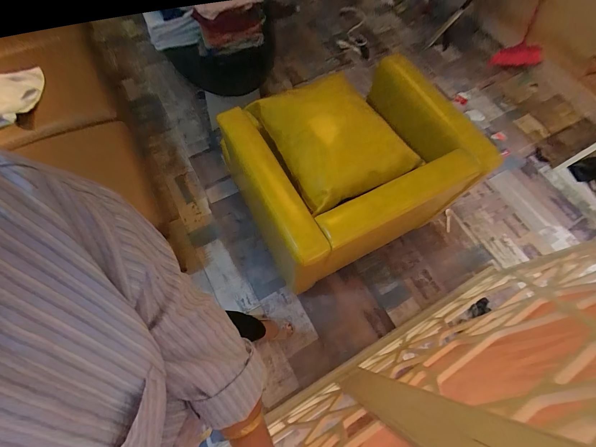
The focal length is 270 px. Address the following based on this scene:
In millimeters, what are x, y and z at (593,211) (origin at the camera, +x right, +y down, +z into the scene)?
(1782, -75, 1644)

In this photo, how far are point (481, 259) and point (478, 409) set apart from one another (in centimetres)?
122.0

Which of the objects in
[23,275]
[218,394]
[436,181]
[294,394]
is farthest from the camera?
[294,394]

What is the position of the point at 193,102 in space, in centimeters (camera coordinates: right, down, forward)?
(-63.1, -72.8, 164.1)

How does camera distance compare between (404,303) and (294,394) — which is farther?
(404,303)

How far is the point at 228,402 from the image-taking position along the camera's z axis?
343 mm

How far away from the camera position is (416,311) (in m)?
1.338

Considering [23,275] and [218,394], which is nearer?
[23,275]

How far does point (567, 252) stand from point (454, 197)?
470mm

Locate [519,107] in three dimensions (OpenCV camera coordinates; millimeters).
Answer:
(1549, -814, 1910)

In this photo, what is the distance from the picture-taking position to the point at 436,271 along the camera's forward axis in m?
1.430

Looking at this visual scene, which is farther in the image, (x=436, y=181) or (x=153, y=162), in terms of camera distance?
(x=153, y=162)

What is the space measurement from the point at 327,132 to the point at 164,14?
100.6 centimetres

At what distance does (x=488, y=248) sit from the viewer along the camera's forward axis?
4.926ft

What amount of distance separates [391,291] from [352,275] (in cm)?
20.7

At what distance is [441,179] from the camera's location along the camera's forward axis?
2.956ft

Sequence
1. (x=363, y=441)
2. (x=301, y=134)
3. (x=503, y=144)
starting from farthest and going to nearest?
1. (x=503, y=144)
2. (x=301, y=134)
3. (x=363, y=441)

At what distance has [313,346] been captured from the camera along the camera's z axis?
129.2cm

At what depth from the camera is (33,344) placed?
15.7 cm

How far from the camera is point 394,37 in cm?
208.3

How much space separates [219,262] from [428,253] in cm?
110.3

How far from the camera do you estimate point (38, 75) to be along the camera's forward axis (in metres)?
1.167

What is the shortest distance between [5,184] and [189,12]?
1505 millimetres
